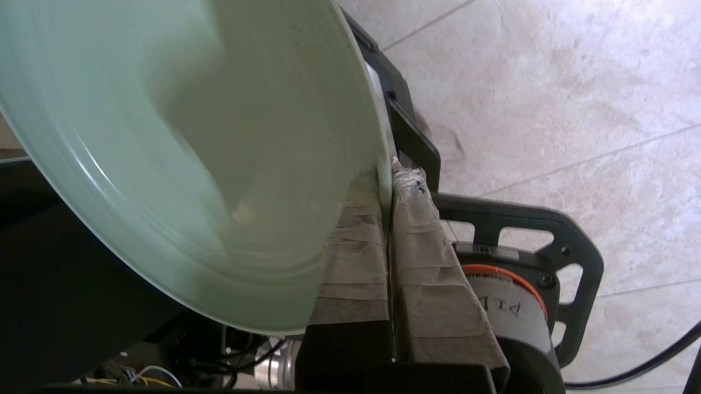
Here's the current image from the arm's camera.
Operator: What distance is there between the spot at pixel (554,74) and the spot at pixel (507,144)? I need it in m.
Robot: Straight line: 0.134 m.
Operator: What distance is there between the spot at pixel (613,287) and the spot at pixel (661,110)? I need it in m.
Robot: Straight line: 0.389 m.
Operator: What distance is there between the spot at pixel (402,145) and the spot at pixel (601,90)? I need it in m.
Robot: Straight line: 0.364 m.
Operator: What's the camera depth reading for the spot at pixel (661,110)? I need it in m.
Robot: Its depth is about 0.568 m.
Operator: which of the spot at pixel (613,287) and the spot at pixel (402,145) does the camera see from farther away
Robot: The spot at pixel (613,287) is the more distant one.
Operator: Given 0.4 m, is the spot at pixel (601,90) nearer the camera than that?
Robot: No
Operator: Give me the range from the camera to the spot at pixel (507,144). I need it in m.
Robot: The spot at pixel (507,144) sits about 0.659 m away.
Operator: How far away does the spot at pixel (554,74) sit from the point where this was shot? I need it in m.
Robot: Close to 0.581 m.
